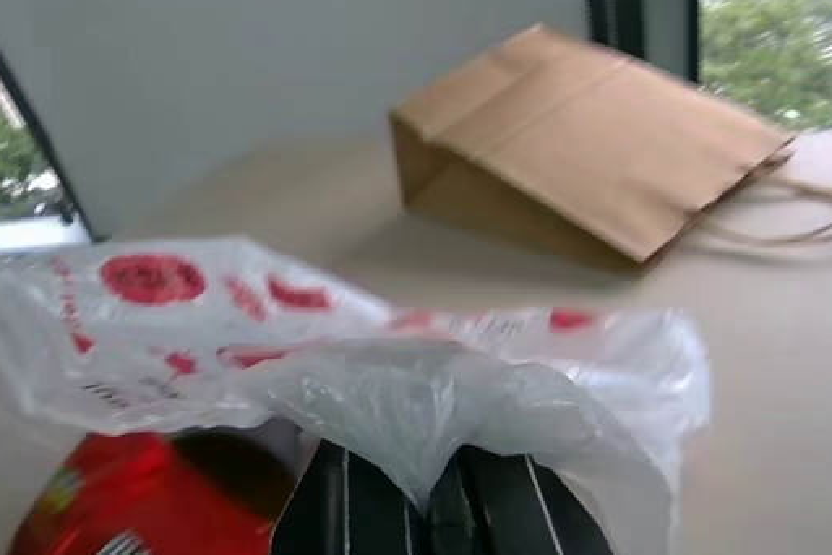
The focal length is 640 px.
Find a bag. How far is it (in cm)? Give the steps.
Pixel: (557, 145)
Endpoints: (411, 97), (717, 199)
Apparent size = √((717 − 411)² + (199 − 97)²) = 323 px
Physical size ≈ 22.6 cm
Depth = focal length × physical size ÷ apparent size = 640 × 22.6 ÷ 323 = 44.8 cm
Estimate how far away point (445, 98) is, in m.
0.485
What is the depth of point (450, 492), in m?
0.068
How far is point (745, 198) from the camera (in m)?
0.395
